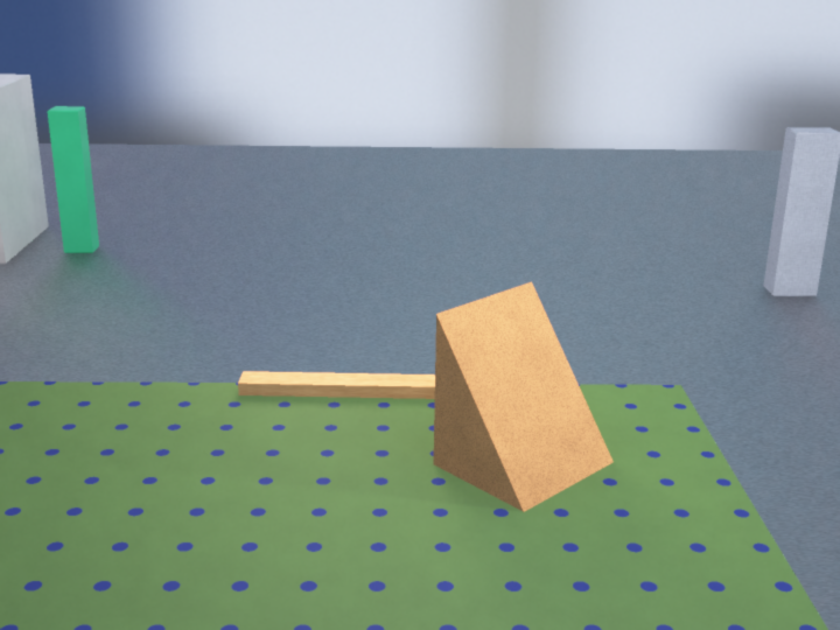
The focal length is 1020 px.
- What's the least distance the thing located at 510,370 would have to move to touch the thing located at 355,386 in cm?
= 7
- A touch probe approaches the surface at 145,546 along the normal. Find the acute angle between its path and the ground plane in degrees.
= 90
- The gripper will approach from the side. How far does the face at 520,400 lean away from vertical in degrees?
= 36
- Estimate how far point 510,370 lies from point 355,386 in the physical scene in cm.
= 24
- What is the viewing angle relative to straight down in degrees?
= 69
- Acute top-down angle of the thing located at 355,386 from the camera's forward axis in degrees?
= 89
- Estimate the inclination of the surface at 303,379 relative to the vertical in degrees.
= 88
